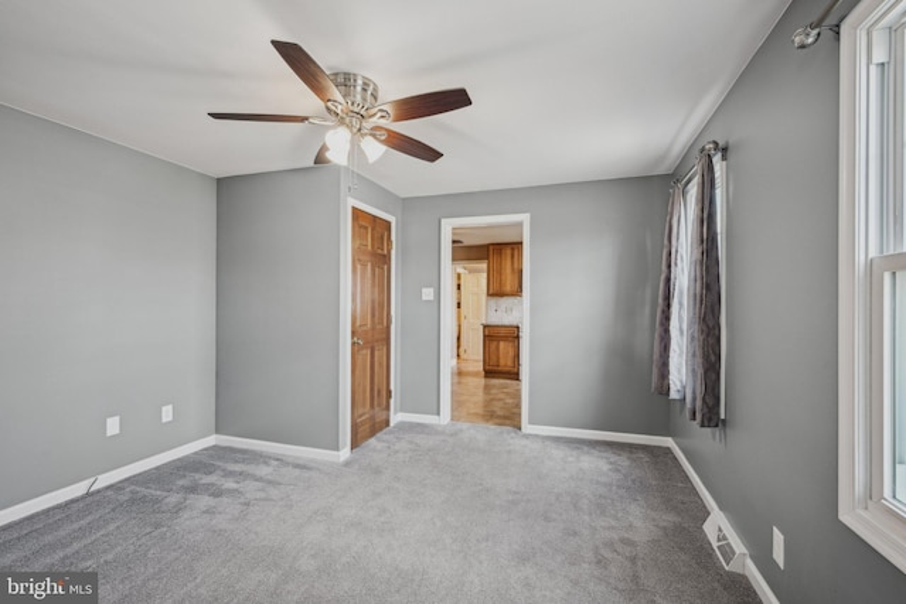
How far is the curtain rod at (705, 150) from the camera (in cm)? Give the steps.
Edge pixels: (672, 182), (728, 146)
True size ≈ 36.3 cm
Apparent size = √((728 - 672)² + (182 - 146)²) = 67 px
Focal length ≈ 390 px
Distance = focal length × true size / apparent size = 390 × 36.3 / 67 = 211.3 cm
